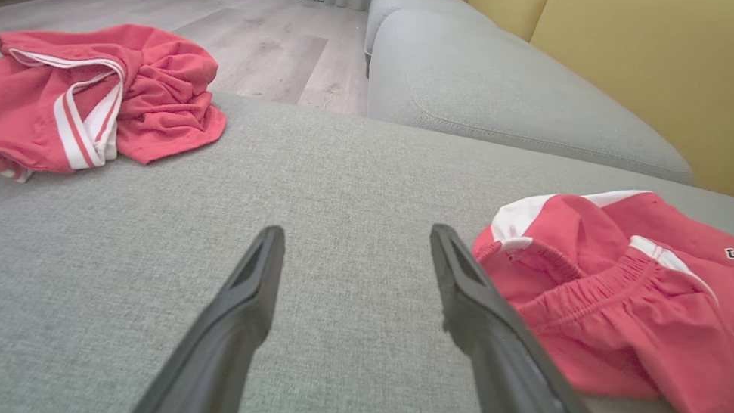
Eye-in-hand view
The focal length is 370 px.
**Question:** Is the point at (x=30, y=298) further back in the scene than the garment seen at (x=627, y=282)? Answer yes or no.
**Answer:** no

**Question:** i need the depth for the point at (x=301, y=31)
Give it in centimeters.
**Answer:** 226.5 cm

**Question:** Between the point at (x=72, y=187) and the point at (x=358, y=60), which is further from where the shot was taken?
**Answer:** the point at (x=358, y=60)

